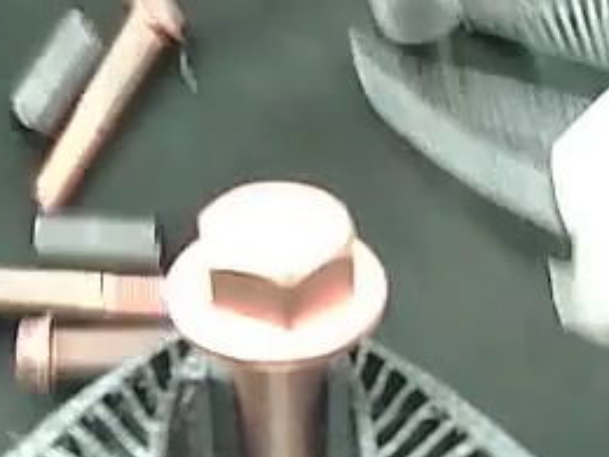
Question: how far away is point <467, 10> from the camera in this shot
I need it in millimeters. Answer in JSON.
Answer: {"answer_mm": 345}

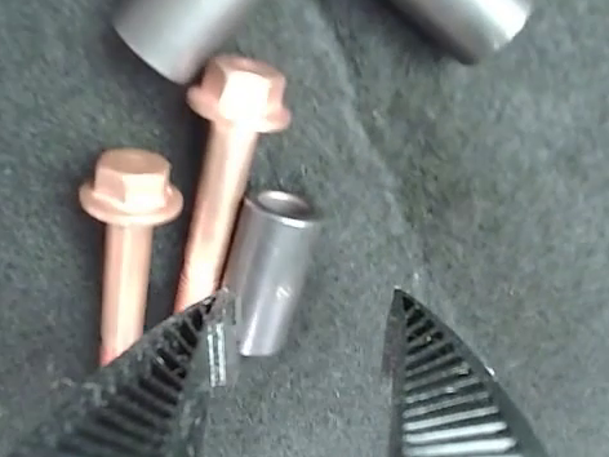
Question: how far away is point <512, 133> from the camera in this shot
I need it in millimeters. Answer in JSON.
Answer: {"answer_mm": 144}

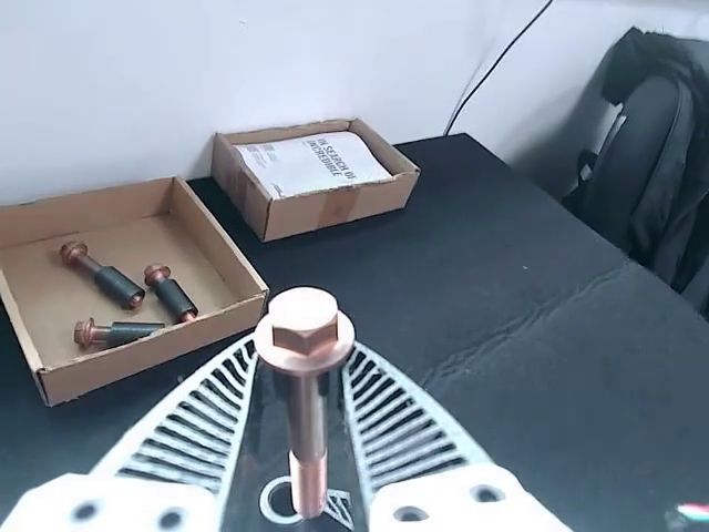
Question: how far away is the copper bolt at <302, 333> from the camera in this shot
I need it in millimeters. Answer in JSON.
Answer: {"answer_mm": 108}

